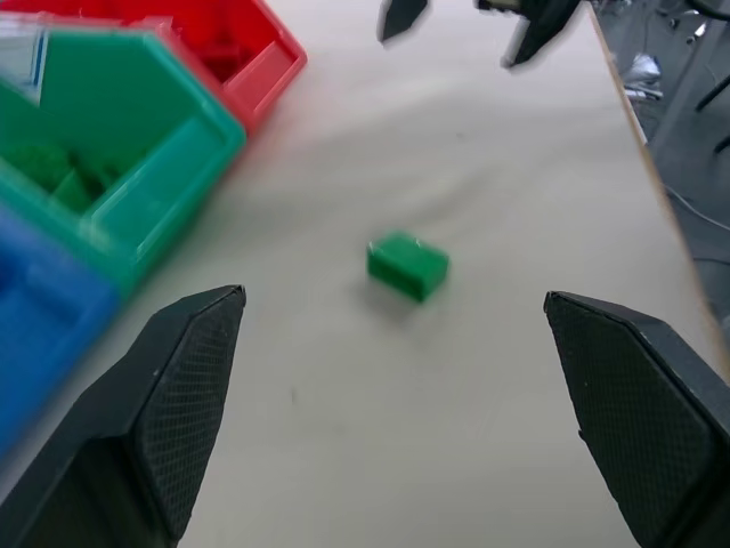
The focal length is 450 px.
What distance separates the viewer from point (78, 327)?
0.151 metres

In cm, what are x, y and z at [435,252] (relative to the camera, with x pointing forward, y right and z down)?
(20.1, 3.2, -1.0)

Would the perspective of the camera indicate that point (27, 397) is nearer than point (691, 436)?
No

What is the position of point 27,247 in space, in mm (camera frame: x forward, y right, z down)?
(149, -113, -9)

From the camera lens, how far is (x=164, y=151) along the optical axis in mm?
204

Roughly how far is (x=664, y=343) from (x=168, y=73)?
0.236 meters

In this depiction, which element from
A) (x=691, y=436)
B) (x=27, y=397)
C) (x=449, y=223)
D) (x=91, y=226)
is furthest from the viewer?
(x=449, y=223)

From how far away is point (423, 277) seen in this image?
189 mm

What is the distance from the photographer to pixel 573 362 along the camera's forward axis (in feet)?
0.291

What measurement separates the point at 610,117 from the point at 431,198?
0.581ft

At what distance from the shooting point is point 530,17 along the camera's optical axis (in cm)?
24.4

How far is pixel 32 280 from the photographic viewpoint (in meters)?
0.147

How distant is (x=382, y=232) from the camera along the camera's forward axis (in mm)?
235

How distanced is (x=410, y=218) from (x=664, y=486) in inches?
7.54

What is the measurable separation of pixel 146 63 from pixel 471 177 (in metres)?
0.186

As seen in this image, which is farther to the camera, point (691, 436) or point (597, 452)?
point (597, 452)

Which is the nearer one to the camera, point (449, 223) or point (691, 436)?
point (691, 436)

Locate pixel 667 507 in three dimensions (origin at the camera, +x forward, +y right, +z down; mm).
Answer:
(62, 43, 33)

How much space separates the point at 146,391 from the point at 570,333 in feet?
0.255

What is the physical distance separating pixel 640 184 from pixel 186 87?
0.855 ft

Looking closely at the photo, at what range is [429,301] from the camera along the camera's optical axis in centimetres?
19.9

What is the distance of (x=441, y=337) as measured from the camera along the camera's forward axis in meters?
0.185

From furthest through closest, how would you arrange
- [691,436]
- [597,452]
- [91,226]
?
[91,226], [597,452], [691,436]
